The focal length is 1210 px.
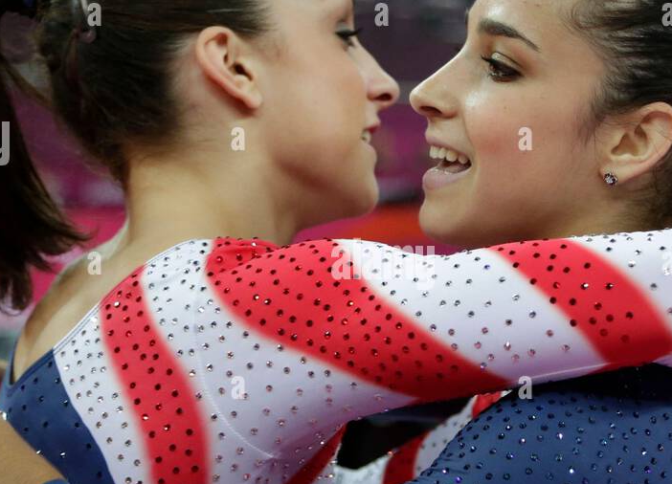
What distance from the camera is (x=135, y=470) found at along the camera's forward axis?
108cm

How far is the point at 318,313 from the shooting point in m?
0.99

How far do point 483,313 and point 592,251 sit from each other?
10 cm

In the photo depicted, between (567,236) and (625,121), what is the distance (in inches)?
4.9

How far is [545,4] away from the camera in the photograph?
118 cm

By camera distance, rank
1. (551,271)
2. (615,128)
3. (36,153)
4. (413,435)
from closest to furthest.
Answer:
(551,271)
(615,128)
(36,153)
(413,435)

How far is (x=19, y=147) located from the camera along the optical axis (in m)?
1.44

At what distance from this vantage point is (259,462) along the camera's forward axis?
3.54 ft

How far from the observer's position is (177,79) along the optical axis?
4.29 feet

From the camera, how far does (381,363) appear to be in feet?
3.15

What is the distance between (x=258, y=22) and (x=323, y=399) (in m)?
0.50

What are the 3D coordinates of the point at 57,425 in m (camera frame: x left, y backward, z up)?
(0.25, -1.11, -0.17)

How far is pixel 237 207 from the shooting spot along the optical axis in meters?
1.30

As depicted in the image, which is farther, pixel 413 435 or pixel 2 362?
pixel 413 435

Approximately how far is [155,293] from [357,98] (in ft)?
1.36

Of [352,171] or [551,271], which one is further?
[352,171]

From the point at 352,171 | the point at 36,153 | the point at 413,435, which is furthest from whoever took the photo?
the point at 413,435

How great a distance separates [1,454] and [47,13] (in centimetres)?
59

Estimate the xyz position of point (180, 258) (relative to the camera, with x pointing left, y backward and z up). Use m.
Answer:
(0.14, -1.13, -0.02)

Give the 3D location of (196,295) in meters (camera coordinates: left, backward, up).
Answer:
(0.12, -1.06, -0.05)

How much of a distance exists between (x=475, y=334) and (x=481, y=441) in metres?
0.10

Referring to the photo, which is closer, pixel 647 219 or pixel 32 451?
pixel 32 451

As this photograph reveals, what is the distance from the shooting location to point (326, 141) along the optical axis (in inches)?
53.9
